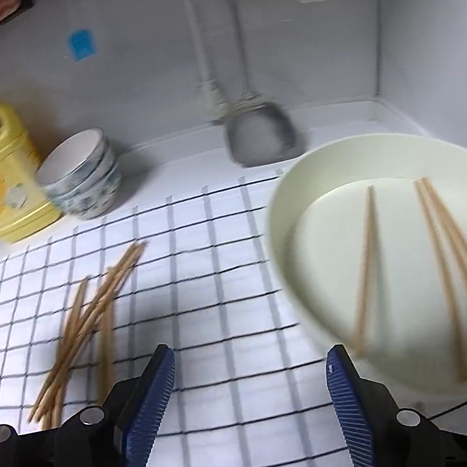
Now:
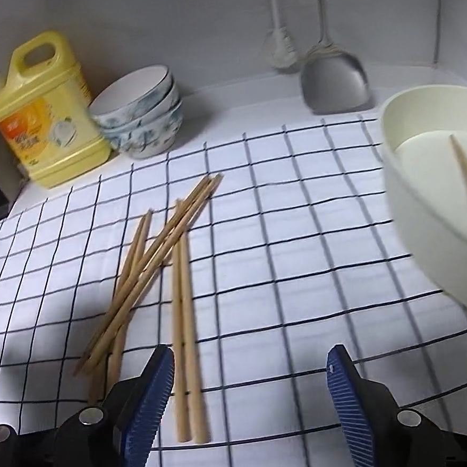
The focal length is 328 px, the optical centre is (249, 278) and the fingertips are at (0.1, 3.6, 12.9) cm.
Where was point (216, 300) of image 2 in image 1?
[132, 365]
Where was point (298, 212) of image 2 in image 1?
[206, 280]
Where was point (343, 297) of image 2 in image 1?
[231, 366]
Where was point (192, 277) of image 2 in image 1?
[115, 343]
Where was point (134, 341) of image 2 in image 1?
[71, 397]
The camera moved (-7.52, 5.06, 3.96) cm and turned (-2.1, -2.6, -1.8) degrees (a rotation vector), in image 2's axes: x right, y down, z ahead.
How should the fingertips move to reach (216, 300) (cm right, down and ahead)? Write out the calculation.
Same point in image 1: (132, 365)
Lens distortion: too large to triangulate
Estimated depth ≈ 25.7 cm
Right of the camera = (x - centre x) · depth / focal length = (216 - 249) · 25.7 / 328 = -2.6 cm
Down from the camera = (y - centre y) · depth / focal length = (300 - 278) · 25.7 / 328 = 1.7 cm
From the fingertips = (right, down, depth) - fingertips = (-2.6, 1.7, 25.7) - (0.1, 3.6, 12.9) = (-2.7, -1.9, 12.8) cm
Between the fingers? no
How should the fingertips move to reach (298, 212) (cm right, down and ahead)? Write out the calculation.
Same point in image 1: (206, 280)
Lens distortion: small
Corrected for the turn = (206, 280) rotated by (2.1, 2.6, 1.8) degrees = (221, 267)
Disparity in x = 221 - 298 = -77 px
Pixels from centre = 221 - 249 = -28 px
Depth = (focal length · move right - pixels from centre · move ahead) / disparity = (328 · (-7.52) - (-28) · 3.96) / (-77) = (-2466.56 - (-110.88)) / (-77) = -2355.68 / (-77) = 30.6 cm
Right of the camera ≈ 4.7 cm
Down from the camera ≈ -6.3 cm
From the fingertips = (right, down, depth) - fingertips = (4.7, -6.3, 30.6) - (0.1, 3.6, 12.9) = (4.6, -9.9, 17.7) cm
Between the fingers? no
